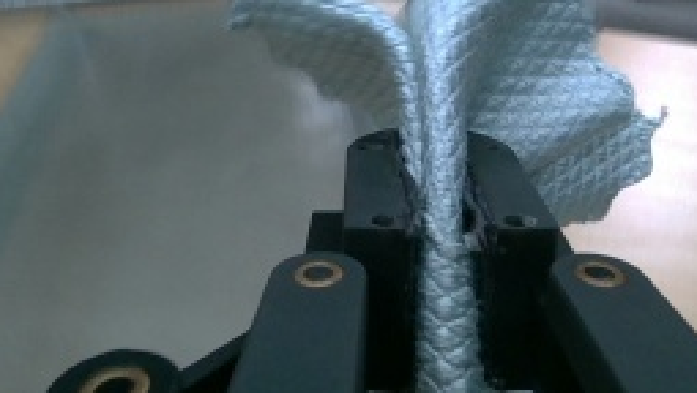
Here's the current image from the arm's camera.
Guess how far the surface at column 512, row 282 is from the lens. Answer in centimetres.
7.6
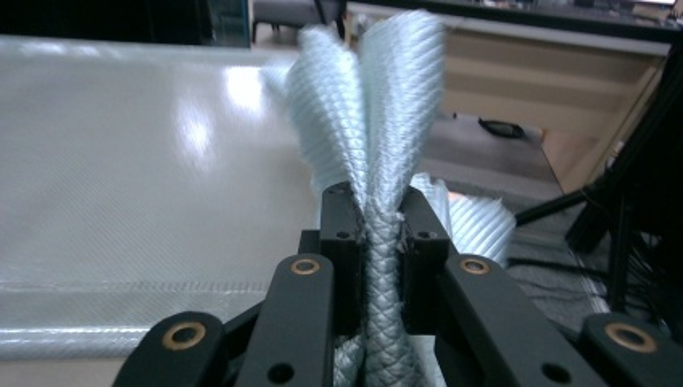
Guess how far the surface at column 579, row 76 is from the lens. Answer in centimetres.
135.6
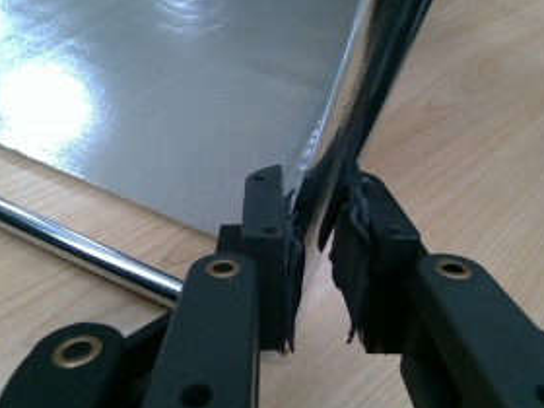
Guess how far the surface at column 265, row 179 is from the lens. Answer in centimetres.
10.1
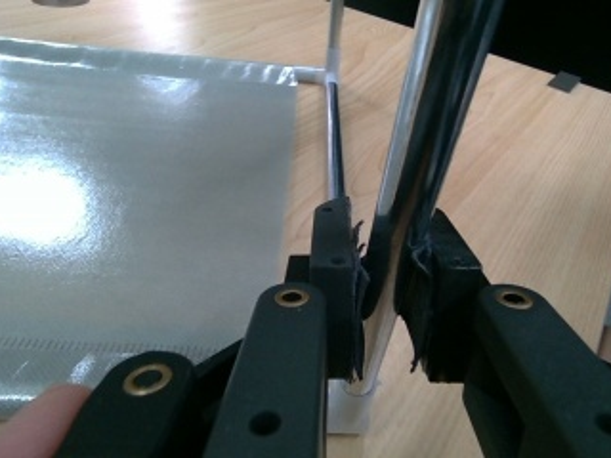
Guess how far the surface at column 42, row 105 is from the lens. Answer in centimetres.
26.2
